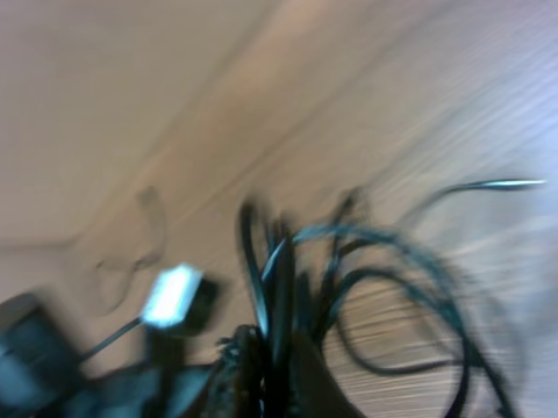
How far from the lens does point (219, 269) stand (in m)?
0.583

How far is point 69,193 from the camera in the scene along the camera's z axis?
769 mm

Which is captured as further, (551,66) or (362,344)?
(362,344)

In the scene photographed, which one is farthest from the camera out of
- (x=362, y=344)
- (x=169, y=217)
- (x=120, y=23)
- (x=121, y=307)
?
(x=121, y=307)

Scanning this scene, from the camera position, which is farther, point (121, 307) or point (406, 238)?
point (121, 307)

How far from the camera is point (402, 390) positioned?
38.3cm

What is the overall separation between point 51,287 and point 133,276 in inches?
13.43

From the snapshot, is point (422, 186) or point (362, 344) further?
point (362, 344)

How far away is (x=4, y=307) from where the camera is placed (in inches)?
9.88

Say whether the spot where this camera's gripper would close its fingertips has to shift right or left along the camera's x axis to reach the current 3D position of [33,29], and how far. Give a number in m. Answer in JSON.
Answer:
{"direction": "left", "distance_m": 0.275}

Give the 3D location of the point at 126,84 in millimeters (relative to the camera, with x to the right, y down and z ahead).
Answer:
(-220, -180, 541)

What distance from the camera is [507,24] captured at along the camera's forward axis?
0.311m

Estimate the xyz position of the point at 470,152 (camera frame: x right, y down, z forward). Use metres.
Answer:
(0.170, -0.050, 0.334)

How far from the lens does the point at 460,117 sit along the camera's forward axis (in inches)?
13.32

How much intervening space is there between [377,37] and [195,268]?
1.428 feet

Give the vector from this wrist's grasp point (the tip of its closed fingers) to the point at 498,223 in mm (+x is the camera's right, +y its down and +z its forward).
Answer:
(187, -22, 225)

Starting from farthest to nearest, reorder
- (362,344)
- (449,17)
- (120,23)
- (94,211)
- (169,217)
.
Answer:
1. (94,211)
2. (169,217)
3. (120,23)
4. (362,344)
5. (449,17)

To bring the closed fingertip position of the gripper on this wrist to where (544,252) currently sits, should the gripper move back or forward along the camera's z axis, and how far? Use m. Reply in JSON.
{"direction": "forward", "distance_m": 0.203}

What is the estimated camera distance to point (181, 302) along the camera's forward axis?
25.0cm

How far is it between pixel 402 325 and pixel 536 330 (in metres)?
0.116

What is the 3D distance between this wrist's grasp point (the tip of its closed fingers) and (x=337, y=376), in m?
0.384

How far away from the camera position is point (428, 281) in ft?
1.190

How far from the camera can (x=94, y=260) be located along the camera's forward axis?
91.8 cm

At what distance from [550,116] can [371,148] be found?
0.157 m

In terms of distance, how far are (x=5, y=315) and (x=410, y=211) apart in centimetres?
33.9

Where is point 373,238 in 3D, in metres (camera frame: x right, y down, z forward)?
(0.101, 0.031, 0.401)

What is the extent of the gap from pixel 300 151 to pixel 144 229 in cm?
41.3
